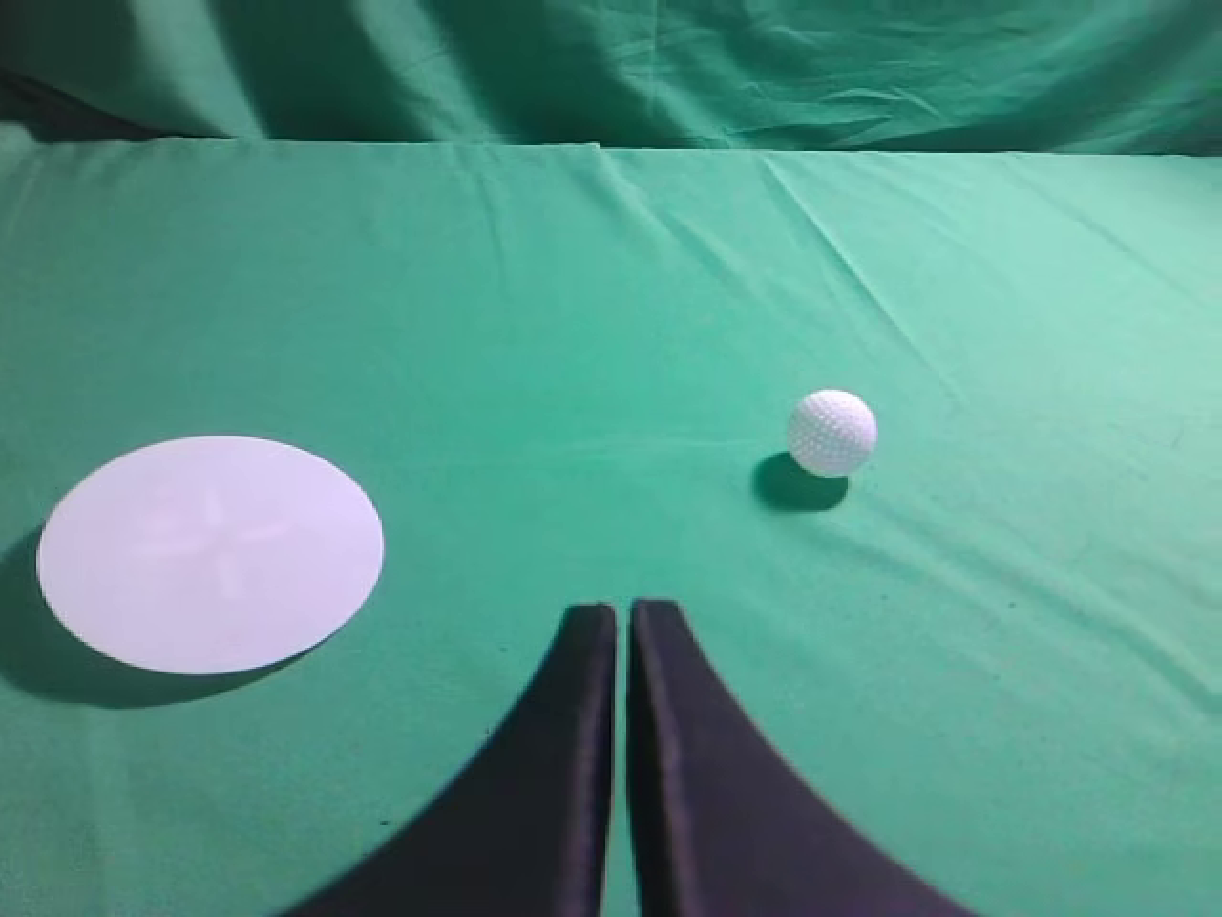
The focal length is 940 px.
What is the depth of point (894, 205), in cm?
69.9
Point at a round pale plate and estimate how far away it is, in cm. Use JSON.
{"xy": [205, 554], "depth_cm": 35.1}
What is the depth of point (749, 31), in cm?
73.6
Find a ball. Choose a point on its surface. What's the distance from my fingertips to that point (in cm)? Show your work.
Where the fingertips would meet: at (628, 673), depth ≈ 12.0 cm
Ball: at (833, 428), depth ≈ 41.2 cm
Forward = object depth - fingertip depth = 41.2 - 12.0 = 29.2 cm
Right of the fingertips ≈ 9.5 cm
Down from the fingertips ≈ -3.1 cm
Straight-line distance = √(forward² + right² + down²) = √(29.2² + 9.5² + (-3.1)²) = 30.9 cm
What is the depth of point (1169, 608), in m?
0.39
